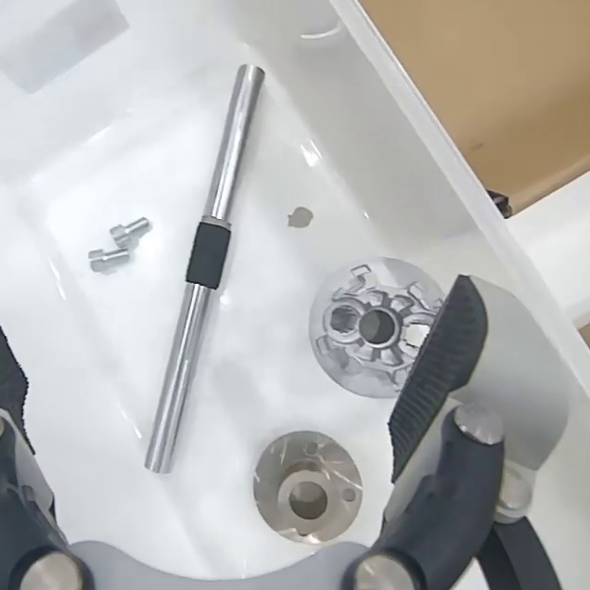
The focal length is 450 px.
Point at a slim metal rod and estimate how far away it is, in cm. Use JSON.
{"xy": [207, 267], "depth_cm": 23.7}
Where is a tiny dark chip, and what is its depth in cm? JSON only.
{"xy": [299, 218], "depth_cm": 24.9}
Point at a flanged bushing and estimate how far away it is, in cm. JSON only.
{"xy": [306, 490], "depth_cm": 22.3}
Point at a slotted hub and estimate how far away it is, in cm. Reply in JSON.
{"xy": [365, 330], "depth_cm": 23.7}
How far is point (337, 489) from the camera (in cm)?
22.2
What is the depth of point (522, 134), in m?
0.232
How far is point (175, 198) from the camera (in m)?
0.259
